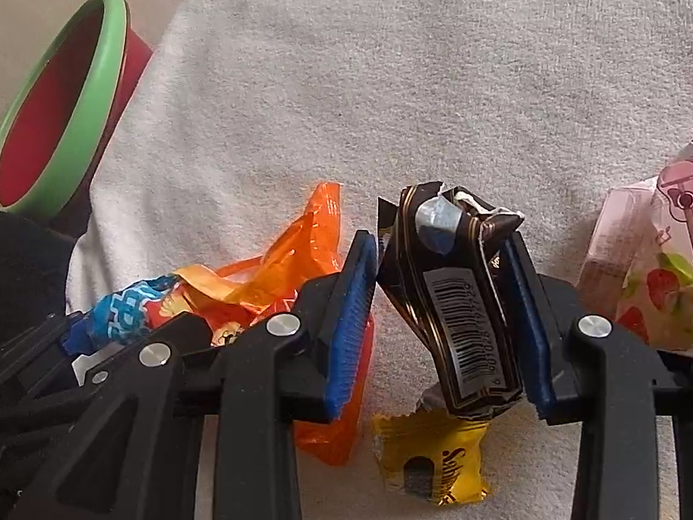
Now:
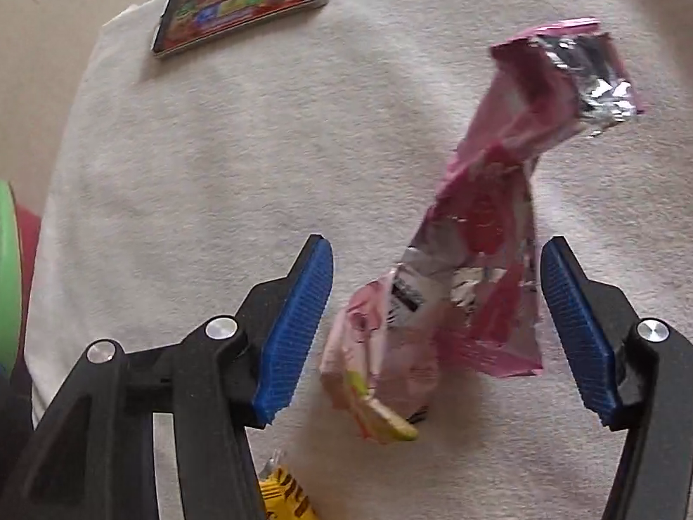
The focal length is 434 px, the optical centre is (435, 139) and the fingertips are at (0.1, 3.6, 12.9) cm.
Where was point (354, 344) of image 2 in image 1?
[674, 223]
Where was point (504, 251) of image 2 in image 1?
out of view
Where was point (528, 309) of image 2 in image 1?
out of view
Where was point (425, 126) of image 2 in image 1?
out of view
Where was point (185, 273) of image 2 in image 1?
[378, 117]
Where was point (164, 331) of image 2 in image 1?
[323, 180]
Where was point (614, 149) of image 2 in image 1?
out of view
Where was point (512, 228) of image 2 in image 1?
out of view
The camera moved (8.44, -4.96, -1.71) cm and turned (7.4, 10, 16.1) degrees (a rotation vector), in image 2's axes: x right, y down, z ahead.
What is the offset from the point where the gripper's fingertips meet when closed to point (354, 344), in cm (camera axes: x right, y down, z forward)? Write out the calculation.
In image 1: (674, 223)
Lens distortion: too large to triangulate
Estimated depth ≈ 13.7 cm
Right of the camera ≈ -2.8 cm
Down from the camera ≈ 7.1 cm
From the fingertips = (right, down, depth) − fingertips = (-2.8, 7.1, 13.7) − (0.1, 3.6, 12.9) = (-2.9, 3.5, 0.8) cm
Would closing now pinch that exact spot? no
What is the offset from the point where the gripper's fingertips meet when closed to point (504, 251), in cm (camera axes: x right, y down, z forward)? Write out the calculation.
In image 1: out of view, so can't triangulate
Estimated depth ≈ 14.6 cm
Right of the camera ≈ 2.4 cm
Down from the camera ≈ 3.9 cm
From the fingertips = (right, down, depth) − fingertips = (2.4, 3.9, 14.6) − (0.1, 3.6, 12.9) = (2.3, 0.3, 1.7) cm
Would closing now pinch that exact spot? no
